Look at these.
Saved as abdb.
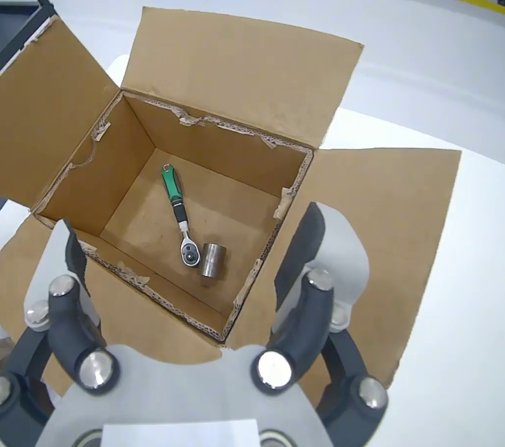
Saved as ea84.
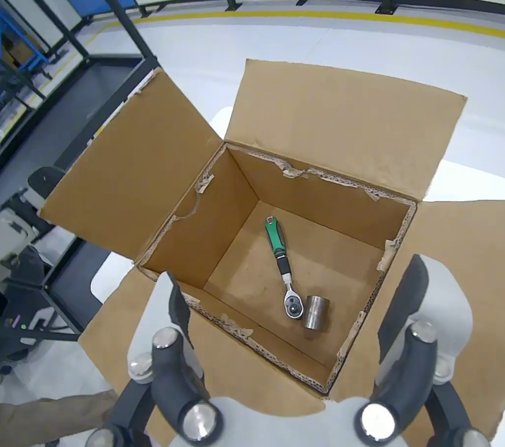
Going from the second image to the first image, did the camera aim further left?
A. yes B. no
B

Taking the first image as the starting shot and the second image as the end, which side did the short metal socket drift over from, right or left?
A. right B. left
B

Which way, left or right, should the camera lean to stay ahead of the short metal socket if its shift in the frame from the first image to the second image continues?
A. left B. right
B

